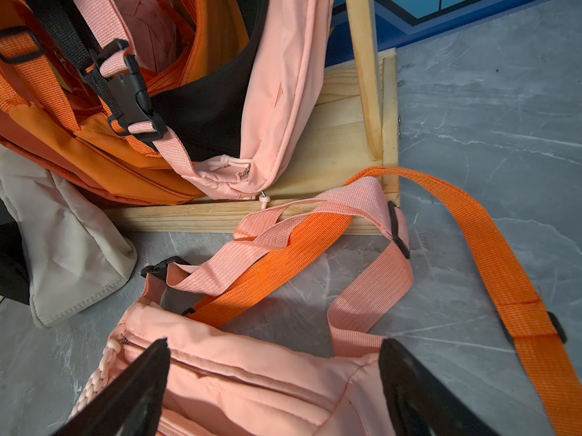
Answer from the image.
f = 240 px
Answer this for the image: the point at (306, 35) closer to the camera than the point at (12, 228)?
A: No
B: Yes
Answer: B: Yes
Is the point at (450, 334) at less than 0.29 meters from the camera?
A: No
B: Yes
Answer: B: Yes
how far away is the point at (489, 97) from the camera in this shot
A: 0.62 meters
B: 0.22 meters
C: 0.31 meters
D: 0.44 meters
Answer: C: 0.31 meters
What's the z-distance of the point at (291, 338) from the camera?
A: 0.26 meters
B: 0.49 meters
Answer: A: 0.26 meters
